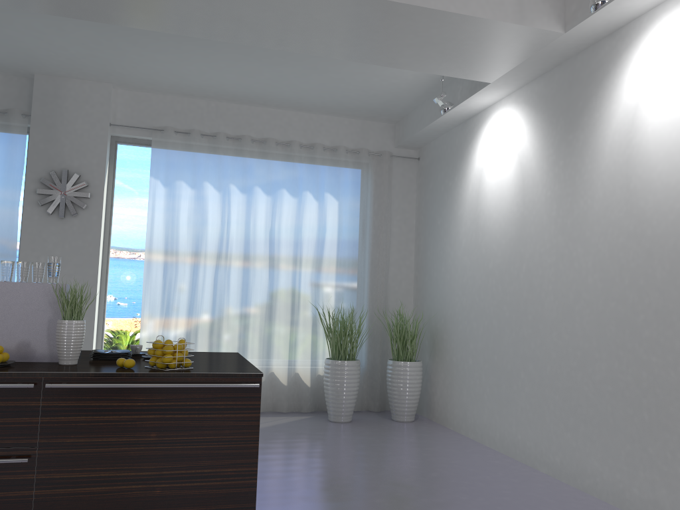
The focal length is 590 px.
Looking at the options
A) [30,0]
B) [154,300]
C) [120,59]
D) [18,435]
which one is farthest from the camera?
[154,300]

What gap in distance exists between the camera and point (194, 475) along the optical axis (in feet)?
10.1

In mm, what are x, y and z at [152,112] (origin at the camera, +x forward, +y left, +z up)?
(6536, 2082, 1581)

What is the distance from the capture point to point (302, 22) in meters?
4.12

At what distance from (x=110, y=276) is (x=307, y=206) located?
2.32 m

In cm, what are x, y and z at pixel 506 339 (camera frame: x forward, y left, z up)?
(518, -146, -74)

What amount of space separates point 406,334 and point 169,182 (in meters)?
3.08

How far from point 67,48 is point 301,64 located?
2158 mm

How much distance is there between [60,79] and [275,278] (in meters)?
3.09

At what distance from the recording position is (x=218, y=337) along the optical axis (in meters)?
6.51

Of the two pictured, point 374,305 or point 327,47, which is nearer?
point 327,47

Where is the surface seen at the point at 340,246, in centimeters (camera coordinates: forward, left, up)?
(691, 0, 10)

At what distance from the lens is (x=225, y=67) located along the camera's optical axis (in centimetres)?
574

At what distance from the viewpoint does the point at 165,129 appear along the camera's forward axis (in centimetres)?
647

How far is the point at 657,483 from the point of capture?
3516 millimetres

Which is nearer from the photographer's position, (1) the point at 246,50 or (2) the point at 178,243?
(1) the point at 246,50

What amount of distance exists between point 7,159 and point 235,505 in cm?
465

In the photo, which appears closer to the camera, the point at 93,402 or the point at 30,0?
the point at 93,402

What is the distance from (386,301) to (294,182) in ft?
5.82

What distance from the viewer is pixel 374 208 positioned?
23.4 ft

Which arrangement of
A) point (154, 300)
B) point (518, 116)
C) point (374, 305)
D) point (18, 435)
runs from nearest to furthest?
point (18, 435)
point (518, 116)
point (154, 300)
point (374, 305)

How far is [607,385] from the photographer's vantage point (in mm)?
3956

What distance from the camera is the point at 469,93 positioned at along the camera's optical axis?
548 centimetres
